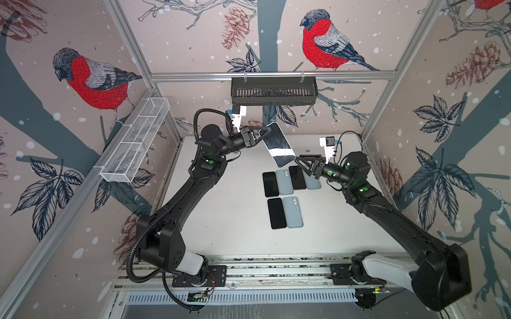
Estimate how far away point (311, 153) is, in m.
1.168
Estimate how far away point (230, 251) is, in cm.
81.6
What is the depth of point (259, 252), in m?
0.807
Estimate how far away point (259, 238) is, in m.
0.839
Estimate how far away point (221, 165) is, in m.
0.597
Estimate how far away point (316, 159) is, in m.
0.641
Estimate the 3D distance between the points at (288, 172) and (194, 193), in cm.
64.2
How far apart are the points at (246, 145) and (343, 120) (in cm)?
84.8
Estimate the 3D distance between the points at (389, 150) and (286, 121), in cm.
62.2
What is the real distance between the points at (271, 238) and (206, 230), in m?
0.297
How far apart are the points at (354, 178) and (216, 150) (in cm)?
42.8
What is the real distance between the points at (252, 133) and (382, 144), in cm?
89.0
